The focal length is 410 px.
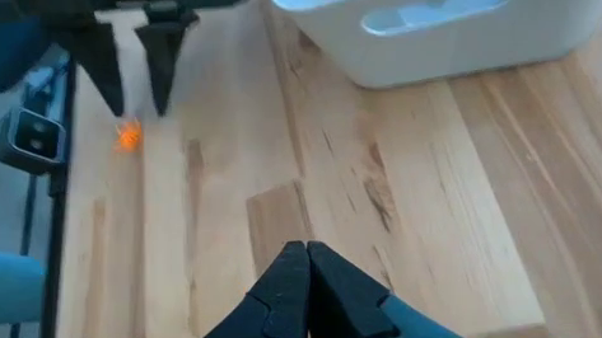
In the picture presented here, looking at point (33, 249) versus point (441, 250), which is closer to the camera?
point (441, 250)

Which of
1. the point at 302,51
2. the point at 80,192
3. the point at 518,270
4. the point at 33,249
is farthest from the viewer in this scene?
the point at 33,249

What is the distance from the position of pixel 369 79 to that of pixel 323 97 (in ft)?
0.12

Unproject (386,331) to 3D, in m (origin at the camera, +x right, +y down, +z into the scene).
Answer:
(0.013, 0.024, 0.062)

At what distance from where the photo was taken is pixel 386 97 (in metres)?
0.24

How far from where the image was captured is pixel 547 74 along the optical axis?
8.04 inches

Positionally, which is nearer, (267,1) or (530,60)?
(530,60)

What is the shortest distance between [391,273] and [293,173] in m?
0.08

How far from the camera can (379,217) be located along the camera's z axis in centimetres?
21.6

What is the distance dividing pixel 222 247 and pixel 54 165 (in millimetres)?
204

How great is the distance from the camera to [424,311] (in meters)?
0.19

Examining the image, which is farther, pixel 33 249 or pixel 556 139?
pixel 33 249

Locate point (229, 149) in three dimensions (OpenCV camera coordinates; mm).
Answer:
(-49, -13, 281)

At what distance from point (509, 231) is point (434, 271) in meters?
0.04

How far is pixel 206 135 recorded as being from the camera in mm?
296

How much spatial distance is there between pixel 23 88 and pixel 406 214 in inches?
14.49

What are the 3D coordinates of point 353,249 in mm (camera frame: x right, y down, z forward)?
(27, 42, 216)

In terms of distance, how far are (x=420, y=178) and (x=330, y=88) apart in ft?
0.27

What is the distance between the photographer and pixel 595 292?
0.17 metres

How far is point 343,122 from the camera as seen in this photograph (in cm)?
24.7

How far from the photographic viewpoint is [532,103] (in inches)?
7.97

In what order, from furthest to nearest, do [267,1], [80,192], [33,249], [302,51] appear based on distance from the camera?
[33,249], [80,192], [267,1], [302,51]

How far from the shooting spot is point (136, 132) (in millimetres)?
334
